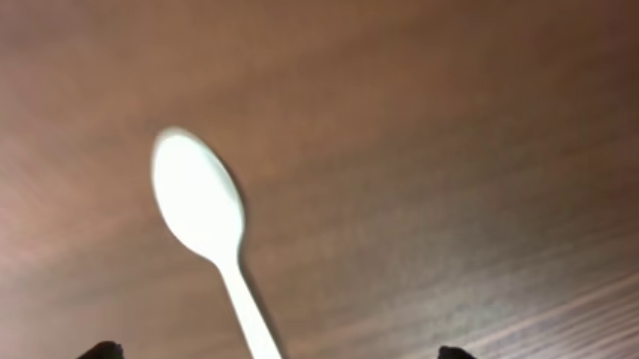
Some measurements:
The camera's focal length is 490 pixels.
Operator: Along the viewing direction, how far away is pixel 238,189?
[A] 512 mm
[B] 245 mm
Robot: [B] 245 mm
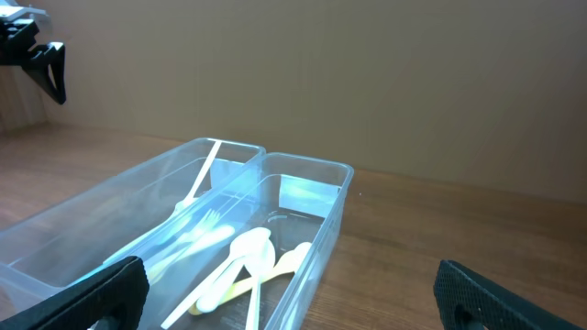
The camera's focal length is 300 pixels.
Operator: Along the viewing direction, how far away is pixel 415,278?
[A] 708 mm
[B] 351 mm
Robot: [B] 351 mm
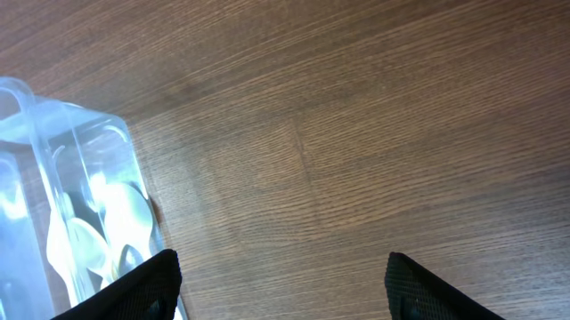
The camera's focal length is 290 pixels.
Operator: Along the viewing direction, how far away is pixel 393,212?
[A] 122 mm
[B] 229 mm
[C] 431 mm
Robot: [B] 229 mm
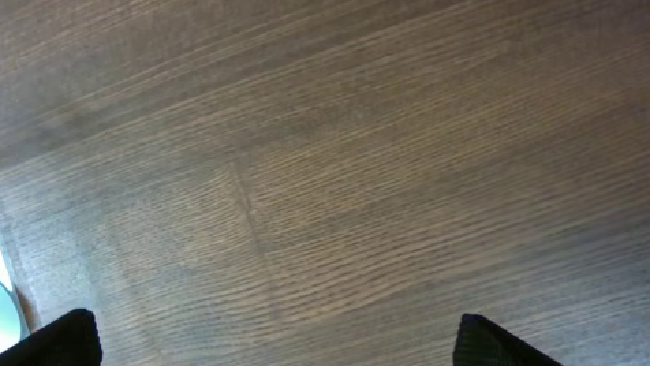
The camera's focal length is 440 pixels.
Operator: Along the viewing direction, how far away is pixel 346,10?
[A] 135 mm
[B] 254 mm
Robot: [B] 254 mm
